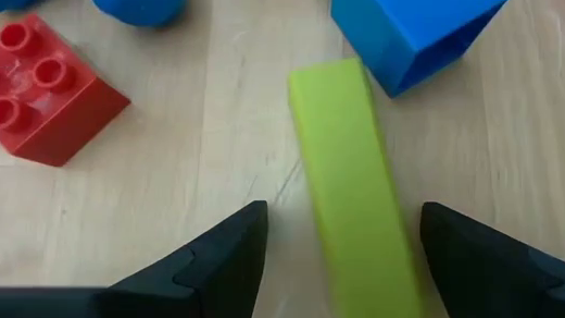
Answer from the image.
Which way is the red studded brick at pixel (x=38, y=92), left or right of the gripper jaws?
left
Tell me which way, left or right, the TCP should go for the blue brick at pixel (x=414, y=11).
right
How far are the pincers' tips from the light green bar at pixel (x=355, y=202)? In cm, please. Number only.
1.6
